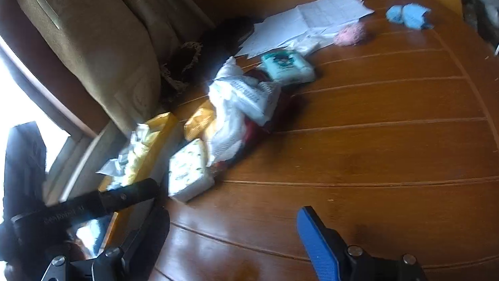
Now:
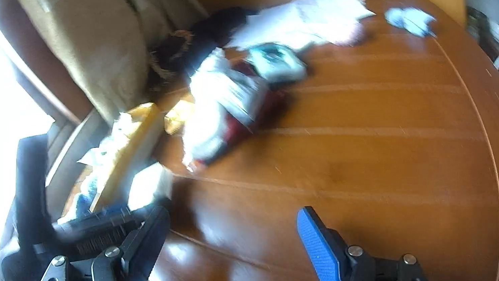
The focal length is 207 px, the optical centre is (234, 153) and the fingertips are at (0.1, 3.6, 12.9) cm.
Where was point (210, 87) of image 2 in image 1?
[227, 93]
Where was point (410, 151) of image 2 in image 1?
[418, 139]
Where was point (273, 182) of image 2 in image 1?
[292, 178]
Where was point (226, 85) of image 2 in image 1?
[242, 91]
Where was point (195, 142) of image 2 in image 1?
[217, 146]
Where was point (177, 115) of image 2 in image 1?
[196, 123]
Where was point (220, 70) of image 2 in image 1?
[235, 77]
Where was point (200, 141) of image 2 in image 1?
[221, 145]
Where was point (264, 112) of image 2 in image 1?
[279, 113]
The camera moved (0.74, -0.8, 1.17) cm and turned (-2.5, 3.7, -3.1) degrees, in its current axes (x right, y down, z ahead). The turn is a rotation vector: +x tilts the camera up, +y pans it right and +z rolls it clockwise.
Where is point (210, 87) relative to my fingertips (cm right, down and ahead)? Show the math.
In image 1: (227, 93)
Lens distortion: small
Corrected for the turn = (227, 93) rotated by (2.5, -3.7, 3.1) degrees = (217, 82)
Disparity in x = 217 − 210 = 7 px, too small to triangulate
Depth ≈ 20.6 cm
Right of the camera ≈ -2.5 cm
Down from the camera ≈ -6.8 cm
Offset = (right, down, depth) − fingertips = (-2.5, -6.8, 20.6) − (0.1, 3.6, 12.9) = (-2.6, -10.4, 7.7) cm
If I closed now, would that point be between the fingertips? no
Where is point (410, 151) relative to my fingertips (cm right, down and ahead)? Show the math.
In image 1: (418, 139)
Lens distortion: too large to triangulate
Depth ≈ 12.4 cm
Right of the camera ≈ 14.5 cm
Down from the camera ≈ -0.2 cm
Offset = (right, down, depth) − fingertips = (14.5, -0.2, 12.4) − (0.1, 3.6, 12.9) = (14.4, -3.8, -0.5) cm
If I closed now, would that point be between the fingertips? no
